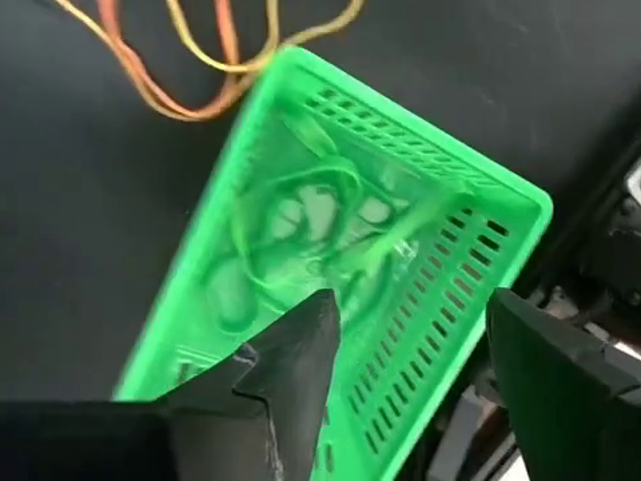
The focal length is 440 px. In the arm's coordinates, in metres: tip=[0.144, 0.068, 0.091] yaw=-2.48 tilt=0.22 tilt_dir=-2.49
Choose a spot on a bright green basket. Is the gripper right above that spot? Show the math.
Bright green basket: pixel (353, 241)
Going straight down, the gripper lands at: (356, 207)
Error right in the image ≈ -0.002 m
Error up in the image ≈ -0.017 m
Image right, in the arm's axes = (cos(yaw), sin(yaw)) = (cos(-2.48), sin(-2.48)) = (-0.789, -0.614)
Image up, in the arm's axes = (-sin(yaw), cos(yaw)) = (0.614, -0.789)
Move = error right × image right + error up × image up = -0.002 × (-0.789, -0.614) + (-0.017) × (0.614, -0.789) = (-0.009, 0.015) m
New position = tip + move = (0.144, 0.068) + (-0.009, 0.015) = (0.135, 0.083) m
Distance to move = √((-0.009)² + 0.015²) = 0.017 m
Lined up (within 0.02 m)? 0.017 < 0.02, so yes
